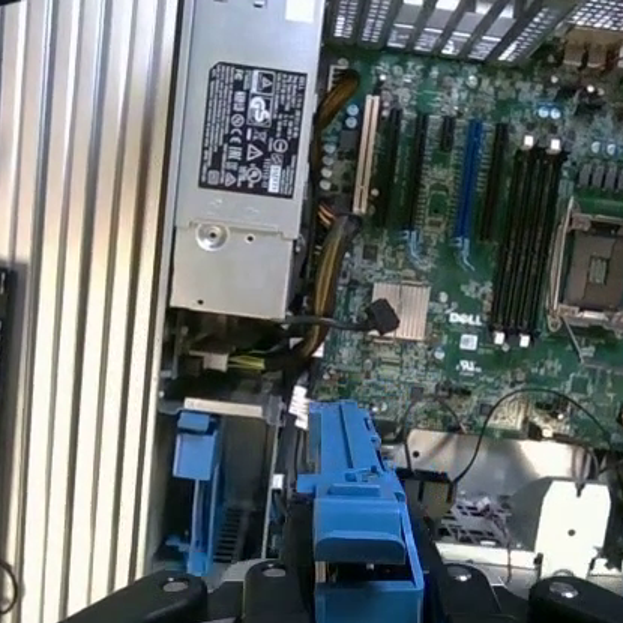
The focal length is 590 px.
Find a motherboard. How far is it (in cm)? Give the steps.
Location: (535, 201)
Opposite edges: (502, 432), (535, 60)
Apparent size = sqrt((535 - 502)**2 + (432 - 60)**2) = 373 px
Physical size ~ 29.3 cm
Distance = focal length * physical size / apparent size = 590 * 29.3 / 373 = 46.3 cm
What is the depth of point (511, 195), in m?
0.46
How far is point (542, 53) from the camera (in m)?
0.44
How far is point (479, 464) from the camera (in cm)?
50.5
